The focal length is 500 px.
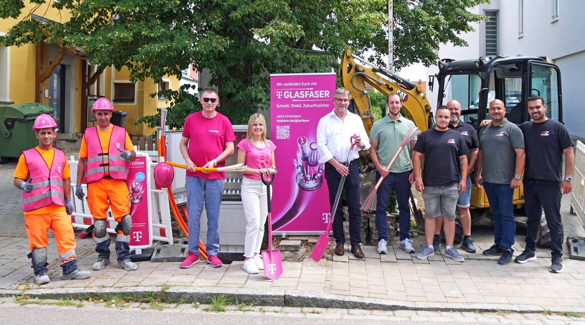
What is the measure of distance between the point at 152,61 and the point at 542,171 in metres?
6.26

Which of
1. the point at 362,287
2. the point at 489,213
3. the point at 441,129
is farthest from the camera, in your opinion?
the point at 489,213

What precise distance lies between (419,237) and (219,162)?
321 cm

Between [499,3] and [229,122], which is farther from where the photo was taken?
[499,3]

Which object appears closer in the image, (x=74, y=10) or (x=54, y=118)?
(x=74, y=10)

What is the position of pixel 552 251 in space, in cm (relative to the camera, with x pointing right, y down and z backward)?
(304, 104, -584)

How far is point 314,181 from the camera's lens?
6738 mm

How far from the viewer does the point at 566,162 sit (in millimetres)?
5758

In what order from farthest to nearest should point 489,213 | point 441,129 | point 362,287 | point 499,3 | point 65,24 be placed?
point 499,3 → point 65,24 → point 489,213 → point 441,129 → point 362,287

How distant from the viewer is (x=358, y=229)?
6.16 meters

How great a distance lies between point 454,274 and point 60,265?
177 inches

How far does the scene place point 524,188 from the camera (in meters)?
6.11

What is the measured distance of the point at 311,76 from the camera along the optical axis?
6.58 meters

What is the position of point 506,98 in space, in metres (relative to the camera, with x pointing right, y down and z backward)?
(3.11, -0.93, -7.23)

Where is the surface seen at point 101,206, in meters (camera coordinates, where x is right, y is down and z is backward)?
(-2.14, 0.50, -5.57)

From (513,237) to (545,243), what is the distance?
82 centimetres

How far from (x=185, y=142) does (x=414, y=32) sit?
11393 millimetres

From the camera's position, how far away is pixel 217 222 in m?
5.82

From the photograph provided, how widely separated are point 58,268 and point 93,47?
146 inches

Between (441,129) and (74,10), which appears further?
(74,10)

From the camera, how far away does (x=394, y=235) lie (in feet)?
22.7

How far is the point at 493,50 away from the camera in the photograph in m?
23.9

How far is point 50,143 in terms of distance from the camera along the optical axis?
5328 mm
